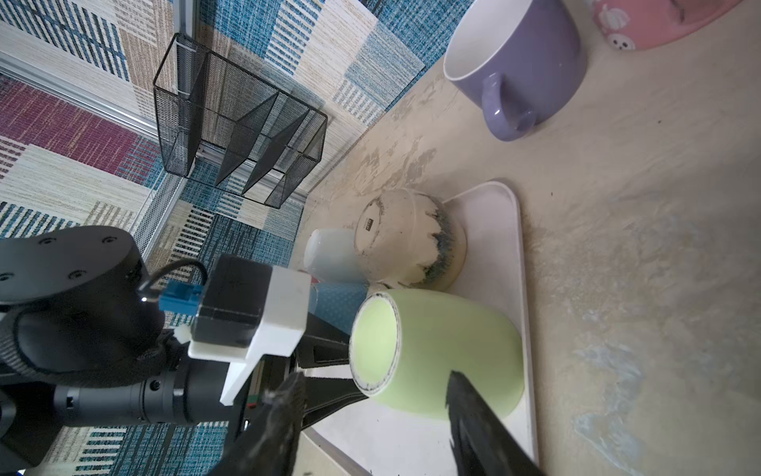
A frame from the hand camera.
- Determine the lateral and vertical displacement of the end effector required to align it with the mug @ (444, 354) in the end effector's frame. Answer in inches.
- Right by 1.6in / down by 1.8in
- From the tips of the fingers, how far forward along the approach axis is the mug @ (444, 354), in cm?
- 5.5cm
